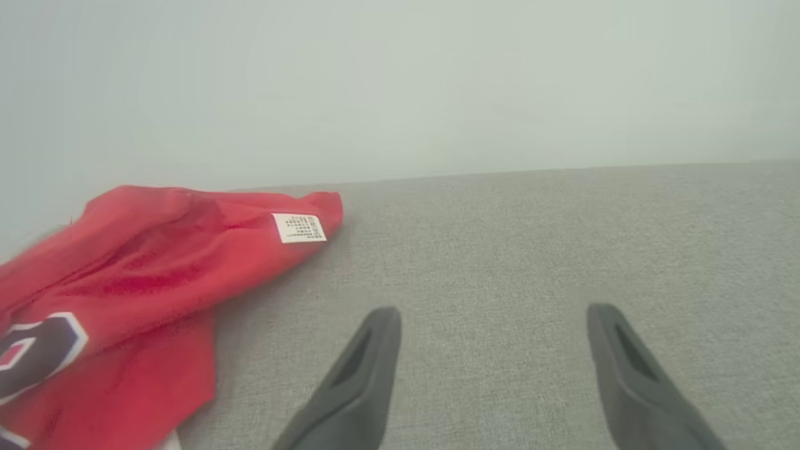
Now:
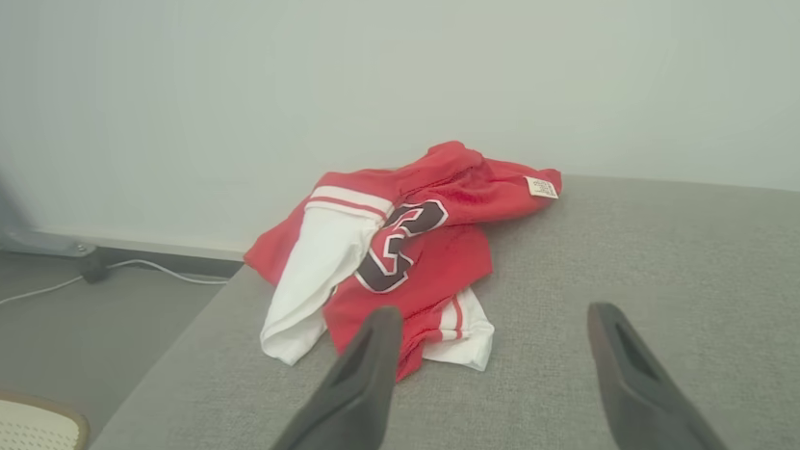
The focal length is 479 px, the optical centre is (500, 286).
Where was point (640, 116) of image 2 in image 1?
[453, 94]
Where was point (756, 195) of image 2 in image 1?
[593, 183]
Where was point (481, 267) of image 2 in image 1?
[195, 392]
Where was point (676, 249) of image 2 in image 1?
[499, 287]
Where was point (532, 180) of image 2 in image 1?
[285, 218]
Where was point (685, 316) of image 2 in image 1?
[516, 406]
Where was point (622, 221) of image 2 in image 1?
[428, 252]
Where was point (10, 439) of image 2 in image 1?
out of view
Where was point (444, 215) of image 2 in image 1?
[78, 339]
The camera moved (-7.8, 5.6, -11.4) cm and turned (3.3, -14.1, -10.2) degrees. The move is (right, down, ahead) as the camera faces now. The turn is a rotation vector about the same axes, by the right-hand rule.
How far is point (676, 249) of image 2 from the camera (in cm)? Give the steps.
In image 1: (499, 287)
Lens distortion: small
Without the rotation = (499, 287) rotated by (-3.3, 14.1, 10.2) degrees = (616, 326)
Shift in y = 326 - 249 = 77 px
Pixels from centre = 326 - 286 = 40 px
Depth = (focal length · move down - pixels from centre · move ahead) / shift = (479 · 5.6 - 40 · (-11.4)) / 77 = (2682.4 - (-456)) / 77 = 3138.4 / 77 = 40.8 cm
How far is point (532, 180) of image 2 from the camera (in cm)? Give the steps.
In image 1: (285, 218)
Lens distortion: small
Without the rotation = (285, 218) rotated by (-3.3, 14.1, 10.2) degrees = (427, 226)
Shift in x = 427 - 532 = -105 px
Pixels from centre = 427 - 500 = -73 px
Depth = (focal length · move right - pixels from centre · move ahead) / shift = (479 · (-7.8) - (-73) · (-11.4)) / (-105) = (-3736.2 - 832.2) / (-105) = -4568.4 / (-105) = 43.5 cm
